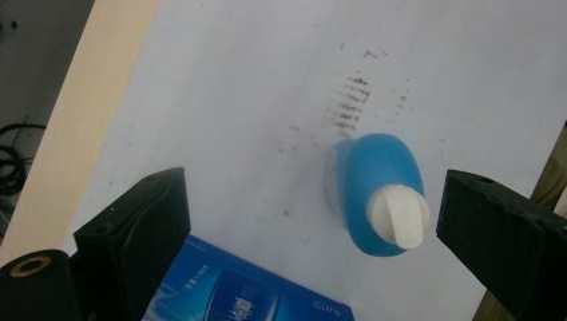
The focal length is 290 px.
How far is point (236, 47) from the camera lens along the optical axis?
0.351 metres

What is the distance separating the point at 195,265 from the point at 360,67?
286 millimetres

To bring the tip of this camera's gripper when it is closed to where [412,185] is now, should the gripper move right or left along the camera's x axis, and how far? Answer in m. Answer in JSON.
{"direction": "right", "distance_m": 0.068}

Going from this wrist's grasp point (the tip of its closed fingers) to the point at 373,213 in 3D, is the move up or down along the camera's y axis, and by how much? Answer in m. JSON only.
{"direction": "down", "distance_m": 0.022}

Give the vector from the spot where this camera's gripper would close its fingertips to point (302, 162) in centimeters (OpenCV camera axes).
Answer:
(1.3, -0.5, 23.7)

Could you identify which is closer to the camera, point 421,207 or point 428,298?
point 421,207

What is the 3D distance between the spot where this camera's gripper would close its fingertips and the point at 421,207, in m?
0.082

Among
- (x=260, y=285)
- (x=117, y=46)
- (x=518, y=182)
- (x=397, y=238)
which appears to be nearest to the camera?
(x=397, y=238)

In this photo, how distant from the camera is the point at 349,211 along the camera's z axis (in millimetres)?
191

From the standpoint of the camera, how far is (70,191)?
38.5cm

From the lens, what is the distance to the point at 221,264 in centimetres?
32.0

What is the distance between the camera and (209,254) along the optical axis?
32.9cm

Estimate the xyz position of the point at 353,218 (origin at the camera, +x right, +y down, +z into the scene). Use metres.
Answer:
(0.045, 0.037, 0.187)

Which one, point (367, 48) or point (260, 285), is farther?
point (367, 48)

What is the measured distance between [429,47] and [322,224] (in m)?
0.245

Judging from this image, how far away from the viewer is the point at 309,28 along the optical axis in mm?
346

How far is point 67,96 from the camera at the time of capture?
0.384 metres

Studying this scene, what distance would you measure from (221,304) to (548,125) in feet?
1.344

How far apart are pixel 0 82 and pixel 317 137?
137.2 centimetres

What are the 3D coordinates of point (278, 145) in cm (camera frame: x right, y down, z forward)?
(-0.6, -1.9, 35.2)

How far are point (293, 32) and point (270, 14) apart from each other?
0.036 metres

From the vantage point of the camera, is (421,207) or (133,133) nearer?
(421,207)

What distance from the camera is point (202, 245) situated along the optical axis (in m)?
0.343

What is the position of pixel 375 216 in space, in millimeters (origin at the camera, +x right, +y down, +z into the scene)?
(52, 31, 164)

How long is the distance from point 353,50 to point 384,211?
246 millimetres

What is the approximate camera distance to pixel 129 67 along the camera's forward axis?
376 millimetres

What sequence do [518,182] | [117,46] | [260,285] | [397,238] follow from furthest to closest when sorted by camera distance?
[117,46], [518,182], [260,285], [397,238]
